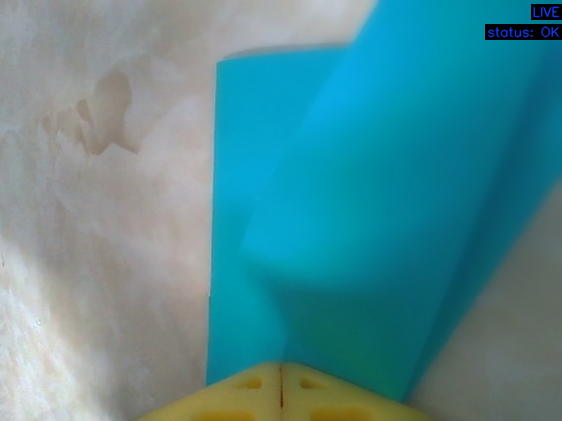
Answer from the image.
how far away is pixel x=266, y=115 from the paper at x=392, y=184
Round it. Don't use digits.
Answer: three centimetres
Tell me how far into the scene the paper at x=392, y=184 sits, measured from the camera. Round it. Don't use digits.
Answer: seven centimetres
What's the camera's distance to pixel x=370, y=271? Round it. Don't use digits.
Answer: seven centimetres
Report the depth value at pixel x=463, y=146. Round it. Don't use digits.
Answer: six centimetres
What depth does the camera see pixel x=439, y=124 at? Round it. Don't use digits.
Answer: six centimetres
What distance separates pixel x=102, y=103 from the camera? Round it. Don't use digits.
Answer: fourteen centimetres
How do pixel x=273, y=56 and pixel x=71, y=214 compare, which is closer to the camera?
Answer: pixel x=273, y=56
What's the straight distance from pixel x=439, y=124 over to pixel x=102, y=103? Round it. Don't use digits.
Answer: twelve centimetres
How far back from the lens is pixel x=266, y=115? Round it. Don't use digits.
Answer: nine centimetres
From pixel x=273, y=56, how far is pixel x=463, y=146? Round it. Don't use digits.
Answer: four centimetres
